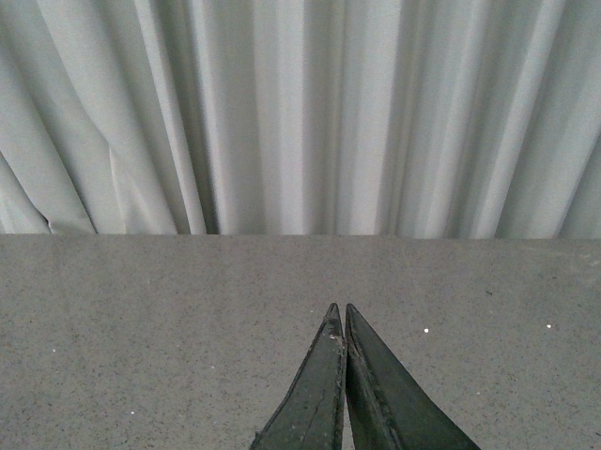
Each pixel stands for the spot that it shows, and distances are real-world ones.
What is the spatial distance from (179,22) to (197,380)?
0.499 metres

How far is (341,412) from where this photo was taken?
64 mm

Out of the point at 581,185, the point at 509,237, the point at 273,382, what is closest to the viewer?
the point at 273,382

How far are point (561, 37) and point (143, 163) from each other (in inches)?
26.30

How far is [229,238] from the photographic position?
0.682 metres

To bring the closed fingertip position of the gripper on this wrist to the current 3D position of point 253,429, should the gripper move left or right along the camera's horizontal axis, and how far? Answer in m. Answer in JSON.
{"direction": "left", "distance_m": 0.056}

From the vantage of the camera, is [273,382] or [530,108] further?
[530,108]

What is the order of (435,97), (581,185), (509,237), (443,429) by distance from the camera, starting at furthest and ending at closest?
(509,237) > (581,185) > (435,97) > (443,429)

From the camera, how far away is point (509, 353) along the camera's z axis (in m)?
0.449

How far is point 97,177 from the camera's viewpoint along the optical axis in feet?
2.163

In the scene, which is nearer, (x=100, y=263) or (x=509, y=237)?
(x=100, y=263)

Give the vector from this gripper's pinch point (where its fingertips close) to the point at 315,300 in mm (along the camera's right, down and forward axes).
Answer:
(12, 79, 435)

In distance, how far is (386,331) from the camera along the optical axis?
482 mm

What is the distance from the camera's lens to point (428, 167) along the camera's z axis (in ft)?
2.119

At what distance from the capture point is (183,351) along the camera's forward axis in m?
0.457

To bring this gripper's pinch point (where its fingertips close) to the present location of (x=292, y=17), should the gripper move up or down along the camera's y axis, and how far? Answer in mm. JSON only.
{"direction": "up", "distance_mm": 321}

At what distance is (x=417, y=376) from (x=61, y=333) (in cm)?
45.0

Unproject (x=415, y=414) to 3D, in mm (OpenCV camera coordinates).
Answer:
(19, 31, 63)

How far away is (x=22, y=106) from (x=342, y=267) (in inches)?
22.13

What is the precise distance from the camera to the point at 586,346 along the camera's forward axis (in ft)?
1.504

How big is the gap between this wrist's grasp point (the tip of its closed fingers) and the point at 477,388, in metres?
0.391

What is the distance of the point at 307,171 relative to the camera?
64.1 centimetres

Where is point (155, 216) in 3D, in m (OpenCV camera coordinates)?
(-0.265, -0.025, 0.680)

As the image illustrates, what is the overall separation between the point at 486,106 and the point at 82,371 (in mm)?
690

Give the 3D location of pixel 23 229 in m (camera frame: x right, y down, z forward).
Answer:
(-0.517, -0.001, 0.688)

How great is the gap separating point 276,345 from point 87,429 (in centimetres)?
21.3

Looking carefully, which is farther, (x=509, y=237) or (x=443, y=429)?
(x=509, y=237)
